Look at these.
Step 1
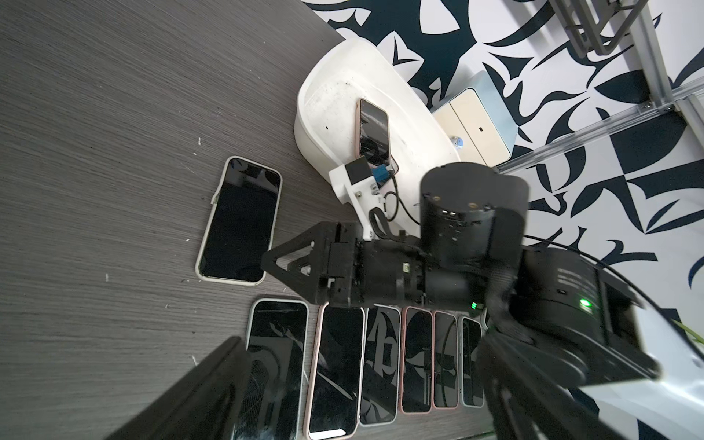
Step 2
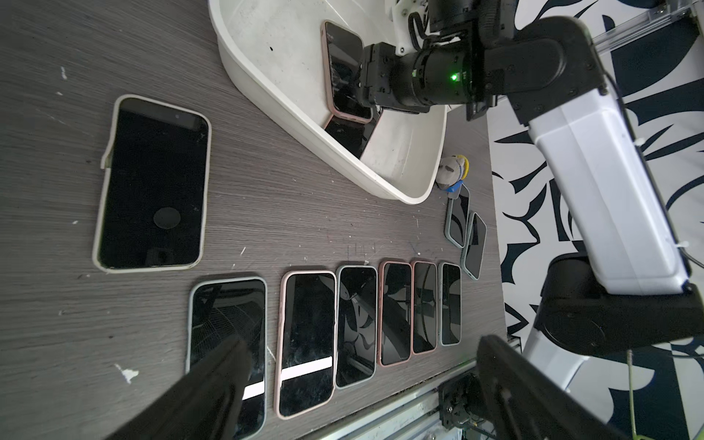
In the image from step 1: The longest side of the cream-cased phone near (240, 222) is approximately 15.7 centimetres.
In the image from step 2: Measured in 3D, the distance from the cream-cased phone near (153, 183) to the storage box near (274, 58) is 21.4 centimetres.
